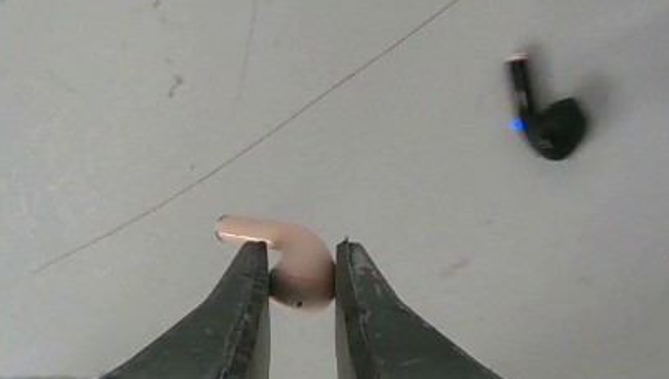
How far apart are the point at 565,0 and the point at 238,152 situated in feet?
0.351

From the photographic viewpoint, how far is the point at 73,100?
237mm

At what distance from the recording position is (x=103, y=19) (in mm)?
227

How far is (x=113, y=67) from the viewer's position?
231mm

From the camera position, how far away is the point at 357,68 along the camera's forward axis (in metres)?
0.213

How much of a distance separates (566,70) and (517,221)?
4.6 cm

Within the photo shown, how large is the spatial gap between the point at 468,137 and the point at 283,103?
0.188 feet

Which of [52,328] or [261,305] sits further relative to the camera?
[52,328]

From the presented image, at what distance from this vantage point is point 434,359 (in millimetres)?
87

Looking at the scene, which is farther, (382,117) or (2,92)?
(2,92)

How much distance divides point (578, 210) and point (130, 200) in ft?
0.473

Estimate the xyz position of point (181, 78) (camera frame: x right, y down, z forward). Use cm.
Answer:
(-4.9, -3.5, 22.6)

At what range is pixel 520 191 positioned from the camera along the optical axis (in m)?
0.212

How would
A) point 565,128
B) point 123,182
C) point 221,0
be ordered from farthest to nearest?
point 123,182
point 221,0
point 565,128

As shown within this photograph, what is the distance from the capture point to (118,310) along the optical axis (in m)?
0.255

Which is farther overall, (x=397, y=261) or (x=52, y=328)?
(x=52, y=328)

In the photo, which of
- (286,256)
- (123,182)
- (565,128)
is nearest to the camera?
(286,256)

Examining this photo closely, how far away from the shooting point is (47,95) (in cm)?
23.9

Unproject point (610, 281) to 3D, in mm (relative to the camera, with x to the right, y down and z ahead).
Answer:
(81, 27, 214)

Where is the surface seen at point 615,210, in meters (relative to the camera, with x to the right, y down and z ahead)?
(0.080, 0.006, 0.208)

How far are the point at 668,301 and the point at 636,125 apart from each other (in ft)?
0.175

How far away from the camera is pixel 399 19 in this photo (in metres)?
0.207

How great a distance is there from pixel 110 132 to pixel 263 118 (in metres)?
0.054
